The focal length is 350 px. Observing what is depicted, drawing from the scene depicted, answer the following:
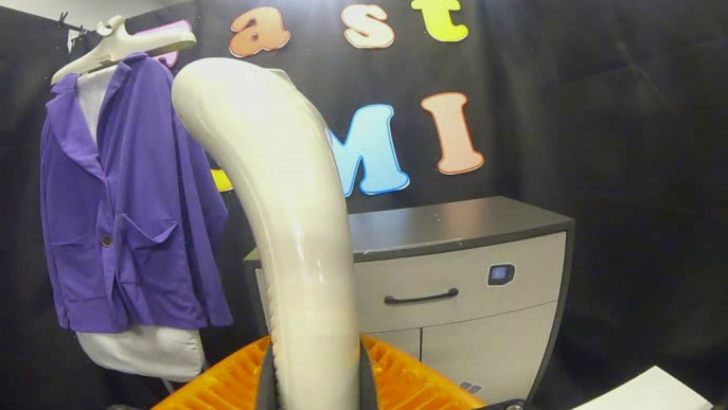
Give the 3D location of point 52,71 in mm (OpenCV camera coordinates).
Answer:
(-1301, -646, 916)

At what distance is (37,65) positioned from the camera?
0.818 meters

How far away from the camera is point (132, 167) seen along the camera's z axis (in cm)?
50.7

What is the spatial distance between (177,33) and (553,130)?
1.007 metres

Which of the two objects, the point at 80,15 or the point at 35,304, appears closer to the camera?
the point at 35,304

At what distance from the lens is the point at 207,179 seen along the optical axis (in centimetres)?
58.6

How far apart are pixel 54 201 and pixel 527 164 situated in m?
1.245

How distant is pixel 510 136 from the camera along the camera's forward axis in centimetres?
101.9

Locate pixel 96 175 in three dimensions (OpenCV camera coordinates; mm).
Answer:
(-463, -54, 475)

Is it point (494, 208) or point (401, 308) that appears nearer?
point (401, 308)

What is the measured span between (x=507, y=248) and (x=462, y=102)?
696 millimetres

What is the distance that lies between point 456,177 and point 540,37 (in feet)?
1.904

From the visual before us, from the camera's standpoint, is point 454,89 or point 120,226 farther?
point 454,89

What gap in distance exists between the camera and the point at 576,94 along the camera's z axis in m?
0.776

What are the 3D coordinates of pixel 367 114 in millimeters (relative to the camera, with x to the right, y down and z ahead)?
(15, -325, 1064)

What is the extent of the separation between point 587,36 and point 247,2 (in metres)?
1.215

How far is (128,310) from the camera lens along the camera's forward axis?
48.8cm

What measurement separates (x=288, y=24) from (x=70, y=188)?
992 millimetres

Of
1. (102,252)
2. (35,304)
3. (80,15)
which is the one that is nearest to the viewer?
(102,252)

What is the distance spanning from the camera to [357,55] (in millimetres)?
1076

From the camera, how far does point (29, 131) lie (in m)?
0.785

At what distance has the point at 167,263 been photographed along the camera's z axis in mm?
515

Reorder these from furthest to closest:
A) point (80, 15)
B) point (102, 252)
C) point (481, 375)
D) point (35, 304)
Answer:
1. point (80, 15)
2. point (35, 304)
3. point (481, 375)
4. point (102, 252)
